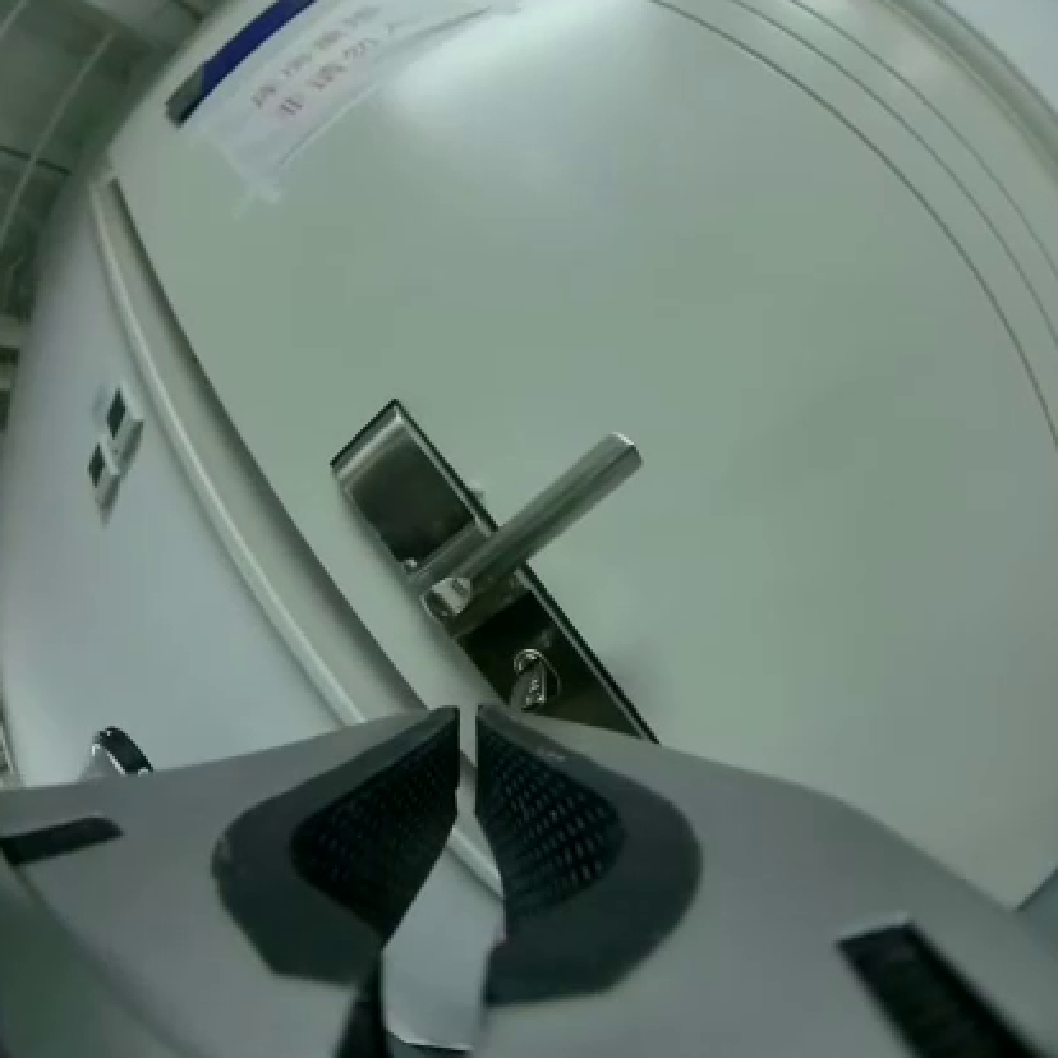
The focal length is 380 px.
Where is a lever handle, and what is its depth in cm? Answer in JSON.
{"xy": [609, 463], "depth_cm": 16.7}
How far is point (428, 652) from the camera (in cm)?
27.3
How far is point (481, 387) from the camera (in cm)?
24.4
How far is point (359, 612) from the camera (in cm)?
28.5
